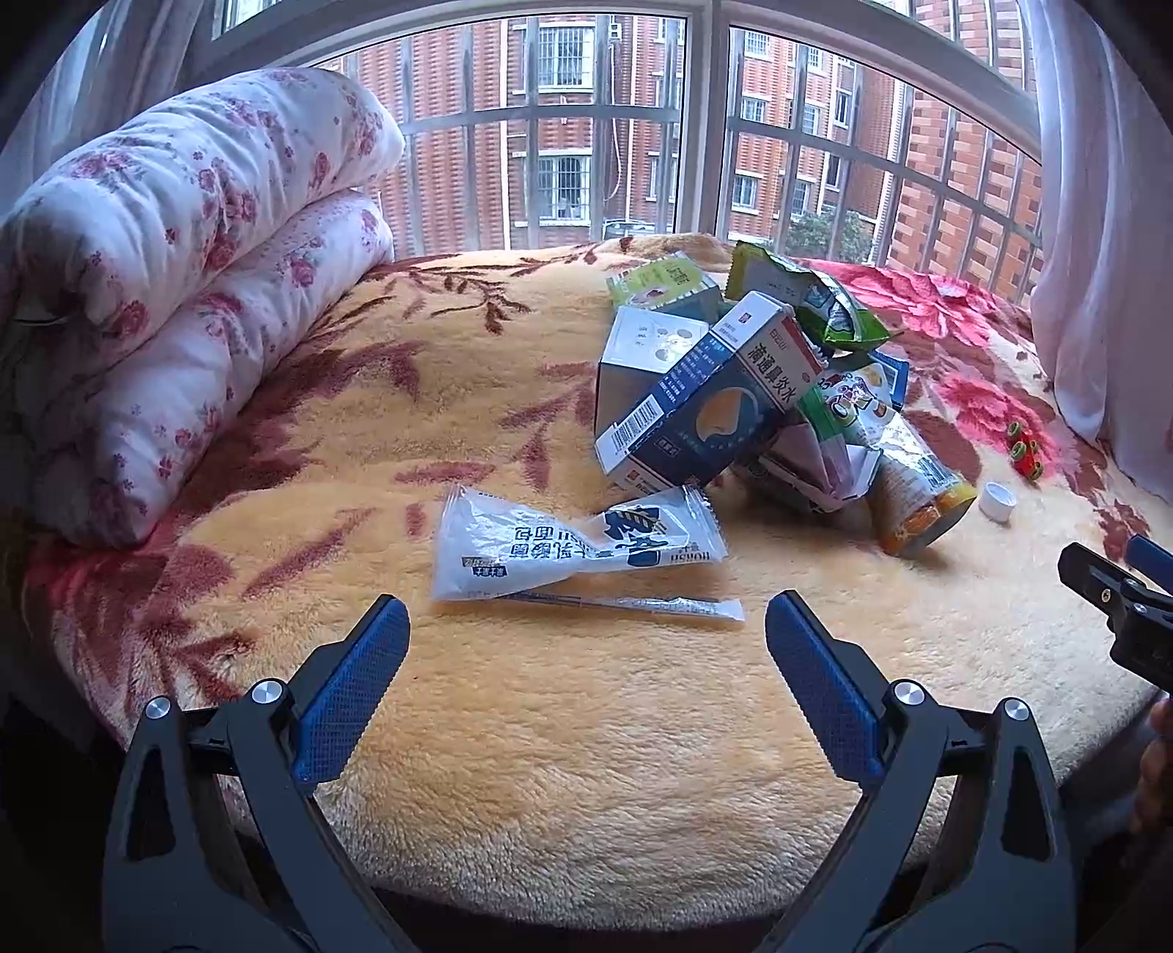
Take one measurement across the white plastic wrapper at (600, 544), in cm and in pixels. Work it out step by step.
Physical size ≈ 12.0 cm
Edge pixels: (435, 544), (723, 544)
Size in pixels = 723 - 435 = 288 px
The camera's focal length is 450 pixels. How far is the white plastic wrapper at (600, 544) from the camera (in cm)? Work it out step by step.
Depth = focal length × physical size / size in pixels = 450 × 12.0 / 288 = 18.8 cm
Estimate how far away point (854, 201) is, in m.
0.603
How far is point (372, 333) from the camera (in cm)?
37.1
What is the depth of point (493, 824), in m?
0.114
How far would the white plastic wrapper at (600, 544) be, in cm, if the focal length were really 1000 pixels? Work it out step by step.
Depth = focal length × physical size / size in pixels = 1000 × 12.0 / 288 = 41.7 cm
